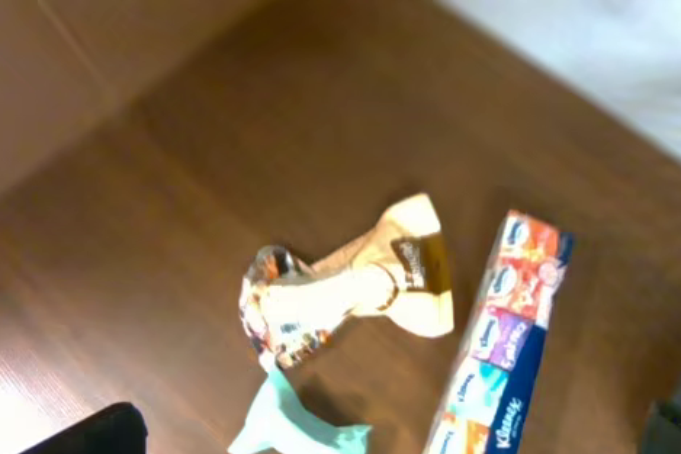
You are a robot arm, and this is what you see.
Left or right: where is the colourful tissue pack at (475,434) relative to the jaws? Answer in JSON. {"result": "right"}
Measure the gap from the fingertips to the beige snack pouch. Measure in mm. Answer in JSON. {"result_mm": 383}
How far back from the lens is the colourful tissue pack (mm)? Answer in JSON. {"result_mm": 414}
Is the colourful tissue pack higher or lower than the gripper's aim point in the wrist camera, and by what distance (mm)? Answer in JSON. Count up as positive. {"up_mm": -246}
